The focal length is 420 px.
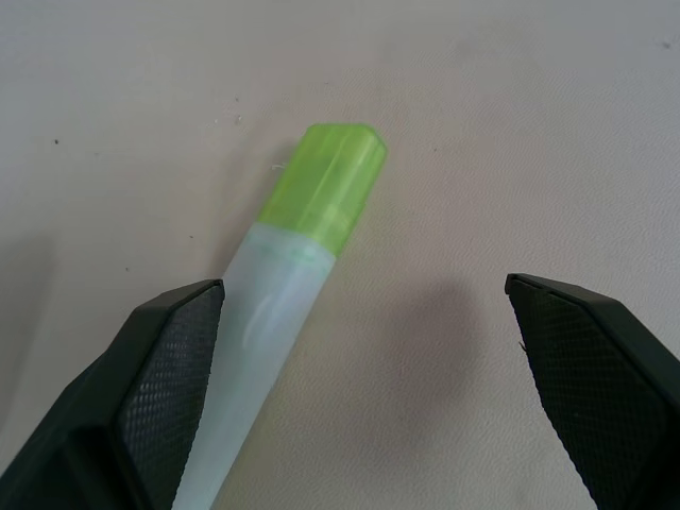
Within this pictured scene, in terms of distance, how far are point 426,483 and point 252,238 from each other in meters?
0.077

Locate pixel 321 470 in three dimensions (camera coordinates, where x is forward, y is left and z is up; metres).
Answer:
(0.105, 0.003, -0.054)

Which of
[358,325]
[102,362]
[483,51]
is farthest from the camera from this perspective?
[483,51]

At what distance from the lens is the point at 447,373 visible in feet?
0.354

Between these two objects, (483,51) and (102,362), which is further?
(483,51)

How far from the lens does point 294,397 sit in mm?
109

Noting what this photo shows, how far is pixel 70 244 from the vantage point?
128mm

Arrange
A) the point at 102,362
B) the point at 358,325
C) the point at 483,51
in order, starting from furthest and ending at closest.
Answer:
the point at 483,51, the point at 358,325, the point at 102,362

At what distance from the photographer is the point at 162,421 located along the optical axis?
0.065 meters

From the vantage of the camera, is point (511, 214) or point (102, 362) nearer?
point (102, 362)

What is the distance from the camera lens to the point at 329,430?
107mm

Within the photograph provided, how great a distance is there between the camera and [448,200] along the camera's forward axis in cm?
12.1

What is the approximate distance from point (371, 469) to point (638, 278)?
8.7 cm

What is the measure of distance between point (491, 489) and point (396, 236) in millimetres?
68

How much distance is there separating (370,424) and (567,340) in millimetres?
53

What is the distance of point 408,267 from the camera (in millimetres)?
117

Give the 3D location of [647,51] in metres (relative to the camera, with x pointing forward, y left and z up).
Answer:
(0.131, -0.099, 0.064)

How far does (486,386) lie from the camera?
4.16 inches

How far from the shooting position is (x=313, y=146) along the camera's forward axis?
0.400ft

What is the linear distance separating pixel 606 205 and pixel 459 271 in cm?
4.7

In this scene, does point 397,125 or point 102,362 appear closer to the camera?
point 102,362

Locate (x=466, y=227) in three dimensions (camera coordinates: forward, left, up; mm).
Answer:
(119, -37, 7)
